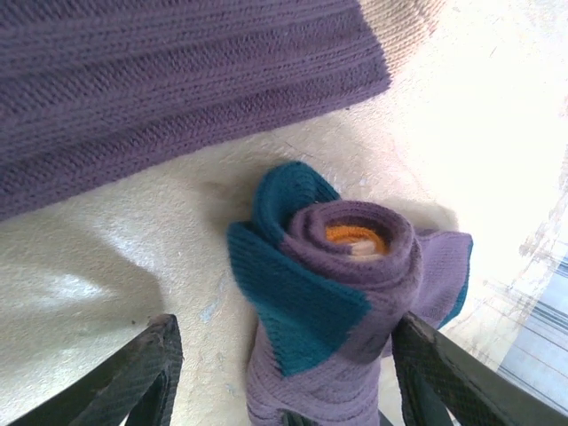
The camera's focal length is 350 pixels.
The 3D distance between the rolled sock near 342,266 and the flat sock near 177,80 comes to 5.5 cm.
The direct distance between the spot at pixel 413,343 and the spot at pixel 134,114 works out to 7.8 cm.
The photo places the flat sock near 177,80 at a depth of 6.8 cm.
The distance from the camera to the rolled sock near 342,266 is 8.4 cm.
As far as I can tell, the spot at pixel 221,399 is 13.7 cm from the camera.
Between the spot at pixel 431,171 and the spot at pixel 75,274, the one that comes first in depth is the spot at pixel 75,274.
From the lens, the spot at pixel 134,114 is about 6.6 cm away.
